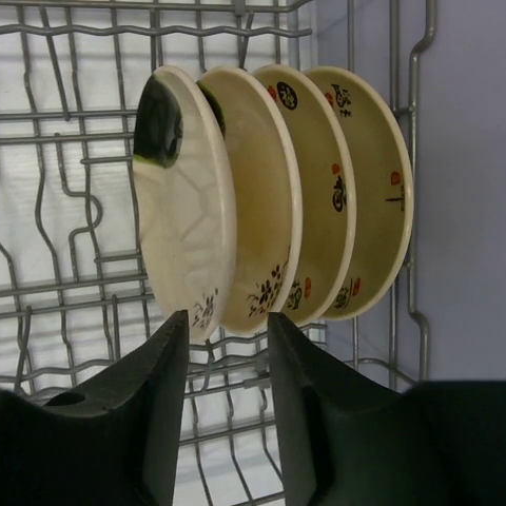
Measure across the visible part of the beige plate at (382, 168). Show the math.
Real span ~ 11.7 cm
Edges: (355, 74), (372, 305)
Apparent span = sqrt((372 - 355)**2 + (305 - 74)**2) = 232 px
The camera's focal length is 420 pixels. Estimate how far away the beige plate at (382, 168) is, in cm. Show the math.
Distance = focal length * real span / apparent span = 420 * 11.7 / 232 = 21.2 cm
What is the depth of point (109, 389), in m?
0.078
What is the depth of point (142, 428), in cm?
7.2
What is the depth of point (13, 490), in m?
0.037
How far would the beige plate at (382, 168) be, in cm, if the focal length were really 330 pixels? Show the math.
Distance = focal length * real span / apparent span = 330 * 11.7 / 232 = 16.6 cm
